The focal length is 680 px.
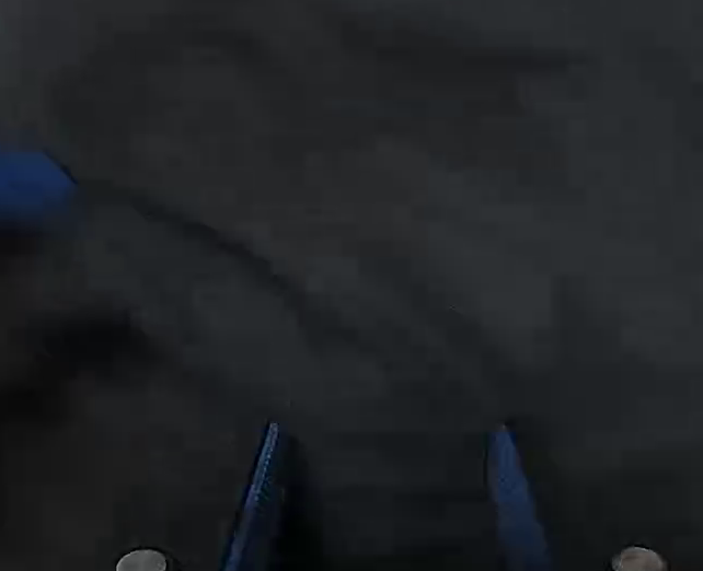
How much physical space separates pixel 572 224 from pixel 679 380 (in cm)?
4.7

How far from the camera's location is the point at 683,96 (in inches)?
6.81

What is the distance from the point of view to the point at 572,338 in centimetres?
14.4

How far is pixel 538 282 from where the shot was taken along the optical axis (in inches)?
5.95

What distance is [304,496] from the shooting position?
12.5 cm

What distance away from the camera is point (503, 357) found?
143mm

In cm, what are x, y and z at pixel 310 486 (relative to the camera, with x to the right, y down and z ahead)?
(-0.8, 3.9, 12.7)

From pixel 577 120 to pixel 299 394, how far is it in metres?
0.106

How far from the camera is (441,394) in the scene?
138 mm

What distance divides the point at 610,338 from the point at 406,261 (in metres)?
0.050

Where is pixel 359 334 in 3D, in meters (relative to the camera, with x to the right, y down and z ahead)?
(0.002, 0.011, 0.147)

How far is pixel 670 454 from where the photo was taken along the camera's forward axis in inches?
4.97

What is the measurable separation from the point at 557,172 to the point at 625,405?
65 millimetres

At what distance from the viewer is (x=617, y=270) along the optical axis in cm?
15.0

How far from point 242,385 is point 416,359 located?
3.7cm

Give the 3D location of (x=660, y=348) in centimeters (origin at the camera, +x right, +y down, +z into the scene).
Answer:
(6.9, 1.5, 14.0)

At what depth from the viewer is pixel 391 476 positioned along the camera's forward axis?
5.03 inches

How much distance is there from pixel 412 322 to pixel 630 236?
5.9 cm
